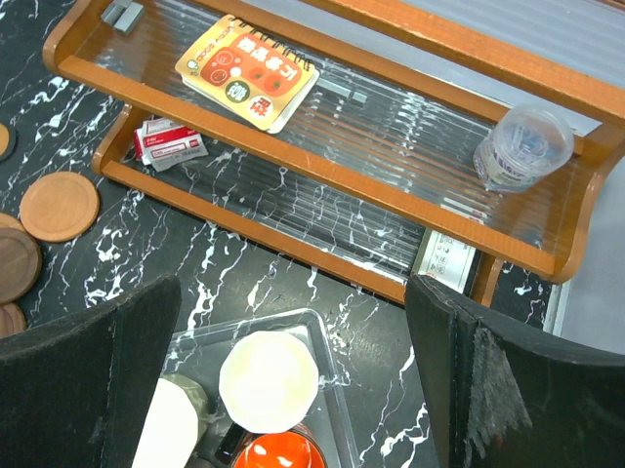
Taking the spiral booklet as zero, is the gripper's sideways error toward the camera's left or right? Right.
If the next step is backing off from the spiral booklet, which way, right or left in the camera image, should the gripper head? Right.
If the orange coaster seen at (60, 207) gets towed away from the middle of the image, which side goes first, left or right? Left.
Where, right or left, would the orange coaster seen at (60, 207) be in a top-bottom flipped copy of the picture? Left.
